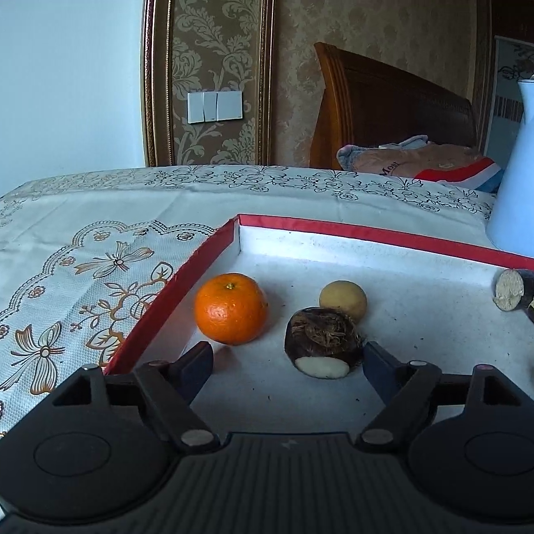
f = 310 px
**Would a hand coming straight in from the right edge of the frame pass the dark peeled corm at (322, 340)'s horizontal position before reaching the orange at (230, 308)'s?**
Yes

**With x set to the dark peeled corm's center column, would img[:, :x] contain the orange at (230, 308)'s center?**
Yes

